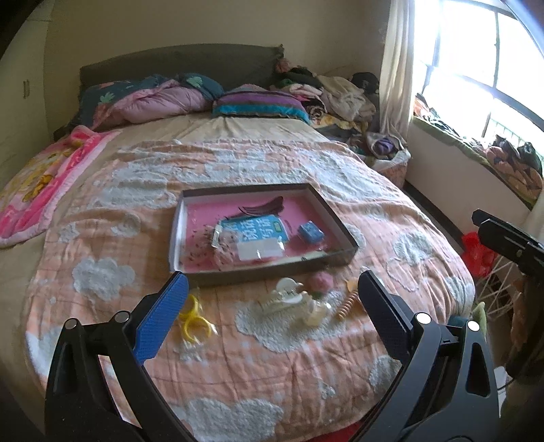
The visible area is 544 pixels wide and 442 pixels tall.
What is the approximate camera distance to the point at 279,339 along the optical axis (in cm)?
24.4

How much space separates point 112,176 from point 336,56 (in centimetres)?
256.2

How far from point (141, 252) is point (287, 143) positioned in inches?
26.66

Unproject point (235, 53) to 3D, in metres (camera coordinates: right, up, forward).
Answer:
(-0.359, 1.608, 1.577)

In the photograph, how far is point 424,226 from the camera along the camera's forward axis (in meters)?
0.48

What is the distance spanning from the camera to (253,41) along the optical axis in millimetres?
1625

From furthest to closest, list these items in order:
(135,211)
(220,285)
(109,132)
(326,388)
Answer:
1. (109,132)
2. (135,211)
3. (220,285)
4. (326,388)

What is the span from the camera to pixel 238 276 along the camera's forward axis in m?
0.29

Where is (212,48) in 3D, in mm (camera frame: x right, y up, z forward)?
(-577, 1645, 1503)

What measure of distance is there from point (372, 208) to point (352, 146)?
50.94 inches

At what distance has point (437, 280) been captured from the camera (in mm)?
337

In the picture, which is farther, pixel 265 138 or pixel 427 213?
pixel 427 213

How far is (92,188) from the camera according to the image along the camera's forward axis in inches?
17.78

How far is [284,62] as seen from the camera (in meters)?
1.68

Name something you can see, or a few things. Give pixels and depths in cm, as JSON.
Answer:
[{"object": "tray", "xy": [343, 235], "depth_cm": 37.9}]

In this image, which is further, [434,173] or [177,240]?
[434,173]

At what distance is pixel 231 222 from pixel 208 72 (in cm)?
189.5

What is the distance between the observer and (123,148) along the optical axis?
2.298ft
